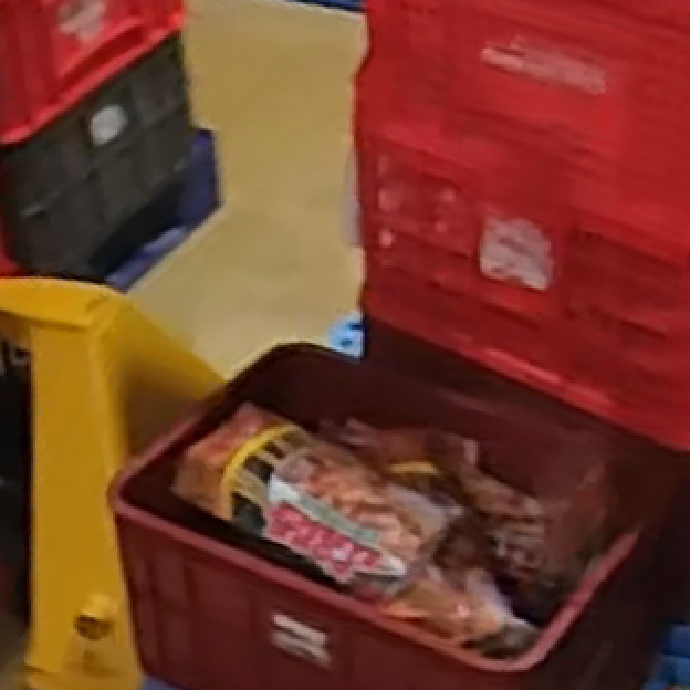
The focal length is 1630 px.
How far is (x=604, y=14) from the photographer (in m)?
1.536

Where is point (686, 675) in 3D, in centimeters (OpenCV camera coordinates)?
(36.4, 35.2, 172.0)

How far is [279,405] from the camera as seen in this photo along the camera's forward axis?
69.06 inches

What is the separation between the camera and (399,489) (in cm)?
161.9

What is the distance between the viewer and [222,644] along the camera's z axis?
165.9cm

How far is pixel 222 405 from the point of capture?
172.8cm

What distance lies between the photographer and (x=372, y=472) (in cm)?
163.3

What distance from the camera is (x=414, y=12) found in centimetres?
168.1

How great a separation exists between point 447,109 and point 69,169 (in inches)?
38.28

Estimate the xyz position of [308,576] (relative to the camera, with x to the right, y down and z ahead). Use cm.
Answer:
(-3.5, 22.5, 157.5)

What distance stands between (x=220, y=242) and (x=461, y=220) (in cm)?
116.6

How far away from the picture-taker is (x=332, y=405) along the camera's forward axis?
5.758 ft

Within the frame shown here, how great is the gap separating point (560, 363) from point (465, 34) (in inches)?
13.57

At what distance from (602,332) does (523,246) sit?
4.91 inches

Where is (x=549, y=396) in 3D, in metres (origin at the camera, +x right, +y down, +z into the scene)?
(0.215, 0.055, 1.724)

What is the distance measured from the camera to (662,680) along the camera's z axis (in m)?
1.717

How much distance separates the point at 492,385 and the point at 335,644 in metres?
0.356

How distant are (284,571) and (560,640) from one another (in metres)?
0.282
